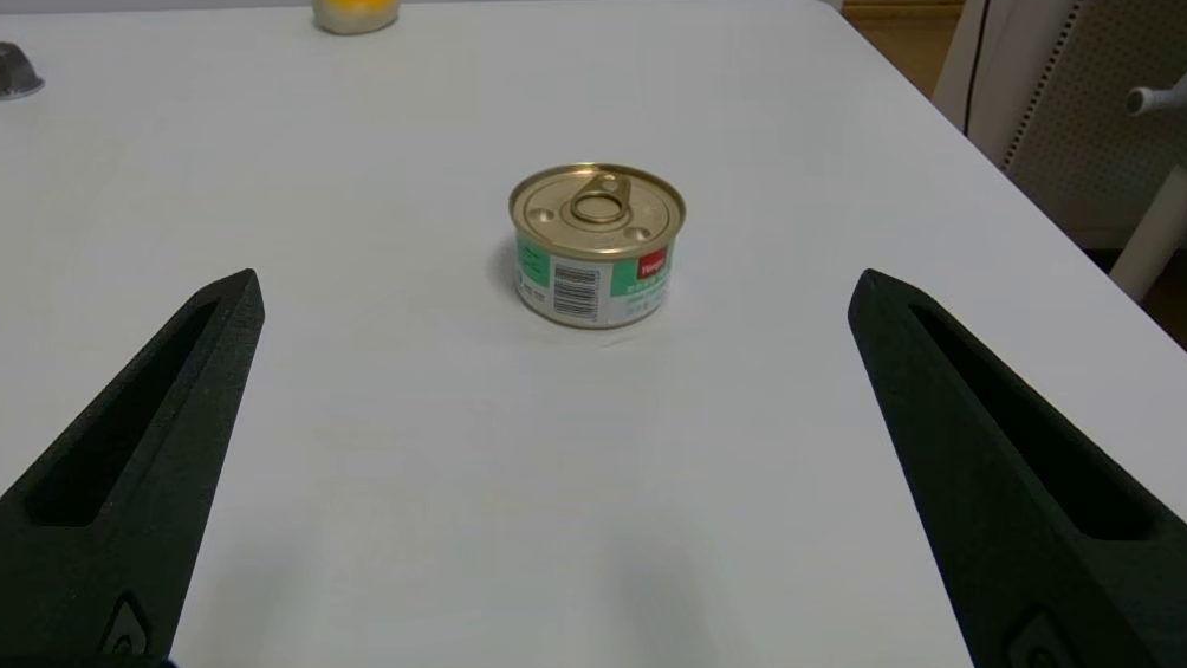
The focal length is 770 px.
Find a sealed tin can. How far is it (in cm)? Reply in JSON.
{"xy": [597, 242], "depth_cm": 29.6}
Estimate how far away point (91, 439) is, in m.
0.093
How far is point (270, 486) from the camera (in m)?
0.265
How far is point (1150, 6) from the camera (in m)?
1.060
